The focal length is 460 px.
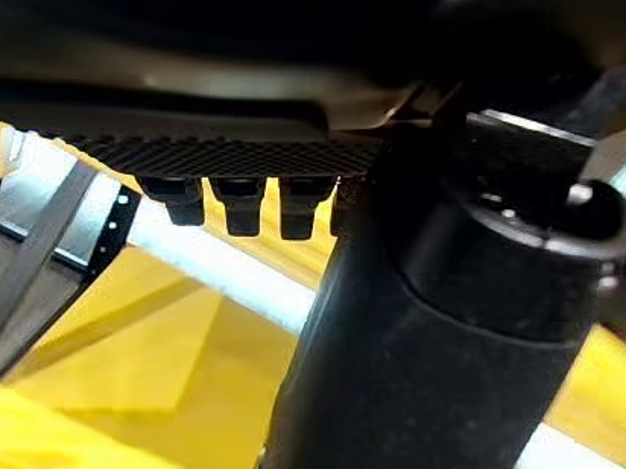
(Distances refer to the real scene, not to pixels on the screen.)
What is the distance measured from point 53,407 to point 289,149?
0.549 m

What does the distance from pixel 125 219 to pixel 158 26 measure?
84.0cm

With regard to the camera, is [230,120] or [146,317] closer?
[230,120]

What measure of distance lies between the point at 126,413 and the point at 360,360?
561 millimetres

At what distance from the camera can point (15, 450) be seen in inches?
16.98

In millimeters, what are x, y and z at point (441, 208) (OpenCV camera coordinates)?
(14, -3, 53)

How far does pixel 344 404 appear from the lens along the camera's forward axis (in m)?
0.063

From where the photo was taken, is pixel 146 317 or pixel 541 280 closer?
pixel 541 280

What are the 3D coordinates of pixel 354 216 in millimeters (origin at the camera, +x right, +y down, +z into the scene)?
(6, -2, 66)

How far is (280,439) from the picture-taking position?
7.3 centimetres

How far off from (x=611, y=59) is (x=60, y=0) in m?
0.058

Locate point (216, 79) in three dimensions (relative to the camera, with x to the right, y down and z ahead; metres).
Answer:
(-0.011, -0.017, 0.053)

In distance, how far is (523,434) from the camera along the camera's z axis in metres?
0.062

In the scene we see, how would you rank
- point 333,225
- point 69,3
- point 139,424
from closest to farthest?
point 69,3 < point 333,225 < point 139,424

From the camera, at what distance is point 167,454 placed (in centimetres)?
50.9

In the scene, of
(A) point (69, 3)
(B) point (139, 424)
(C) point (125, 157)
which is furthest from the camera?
(B) point (139, 424)

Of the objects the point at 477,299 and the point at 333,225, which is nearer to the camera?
the point at 477,299

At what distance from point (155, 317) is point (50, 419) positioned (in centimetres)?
22.9

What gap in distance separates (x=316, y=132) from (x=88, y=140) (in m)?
0.035

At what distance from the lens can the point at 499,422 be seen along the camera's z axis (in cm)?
6.1

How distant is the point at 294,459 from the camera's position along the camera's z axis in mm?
70

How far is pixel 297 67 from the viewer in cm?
5.2

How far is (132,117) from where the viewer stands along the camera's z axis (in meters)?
0.059
